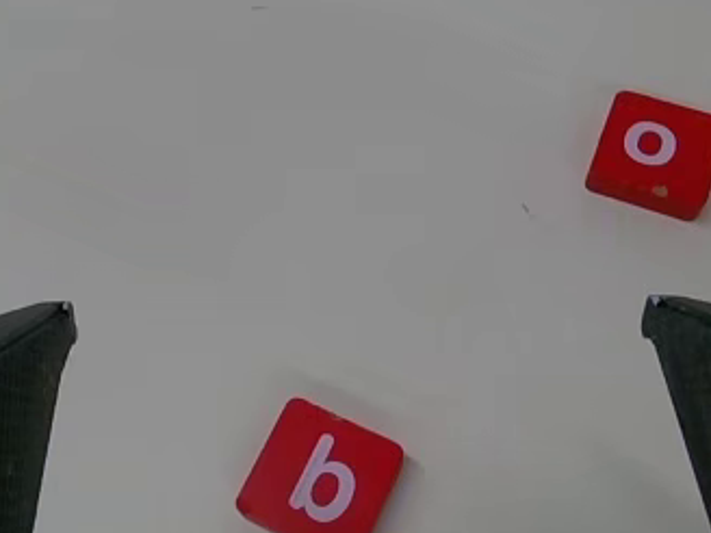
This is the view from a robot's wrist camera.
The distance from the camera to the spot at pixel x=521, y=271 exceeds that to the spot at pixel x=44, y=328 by five inches.
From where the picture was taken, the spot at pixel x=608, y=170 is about nine inches away.
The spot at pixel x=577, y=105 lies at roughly ten inches from the camera.
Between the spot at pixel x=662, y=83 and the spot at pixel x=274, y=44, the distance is five inches.
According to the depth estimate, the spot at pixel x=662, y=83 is ten inches from the camera.
